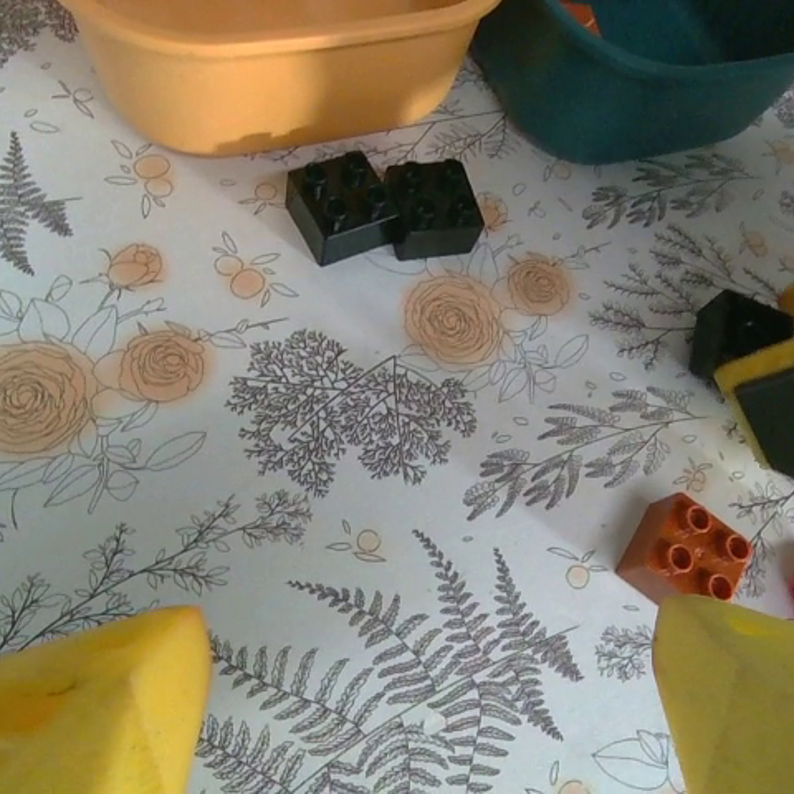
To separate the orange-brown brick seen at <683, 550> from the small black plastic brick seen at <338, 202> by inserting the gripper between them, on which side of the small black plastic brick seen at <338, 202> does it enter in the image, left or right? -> right
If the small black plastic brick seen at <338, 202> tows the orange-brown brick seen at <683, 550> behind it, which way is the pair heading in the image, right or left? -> left
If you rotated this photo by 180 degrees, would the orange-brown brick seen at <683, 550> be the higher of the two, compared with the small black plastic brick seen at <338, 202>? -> yes
